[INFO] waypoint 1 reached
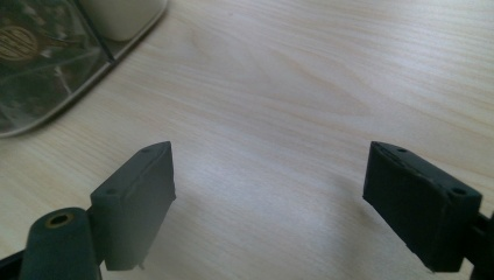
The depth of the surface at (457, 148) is 12.1 centimetres.
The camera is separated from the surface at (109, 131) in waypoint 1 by 13.3 centimetres.
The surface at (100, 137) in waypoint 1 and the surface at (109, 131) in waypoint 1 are 0.5 centimetres apart.
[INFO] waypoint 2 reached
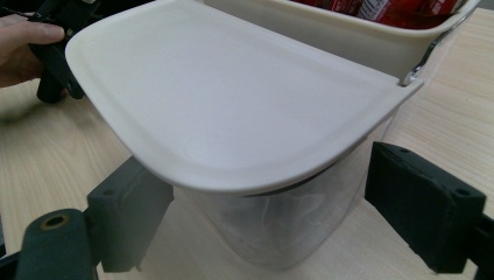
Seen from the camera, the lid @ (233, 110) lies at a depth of 8.1 centimetres.
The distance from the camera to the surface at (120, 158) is 25.4 centimetres.
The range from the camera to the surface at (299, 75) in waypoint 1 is 14.8 centimetres.
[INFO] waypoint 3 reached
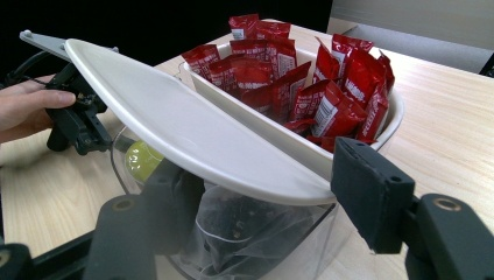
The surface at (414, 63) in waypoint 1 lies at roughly 14.9 centimetres from the camera.
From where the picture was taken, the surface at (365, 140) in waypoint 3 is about 12.9 centimetres away.
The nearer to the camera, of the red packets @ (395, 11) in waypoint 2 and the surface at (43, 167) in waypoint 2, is the red packets @ (395, 11) in waypoint 2.
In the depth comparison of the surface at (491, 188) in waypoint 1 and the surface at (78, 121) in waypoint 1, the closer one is the surface at (491, 188) in waypoint 1.
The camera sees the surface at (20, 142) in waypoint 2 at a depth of 28.9 centimetres.
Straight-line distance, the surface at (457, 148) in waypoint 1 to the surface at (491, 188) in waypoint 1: 2.1 centimetres.
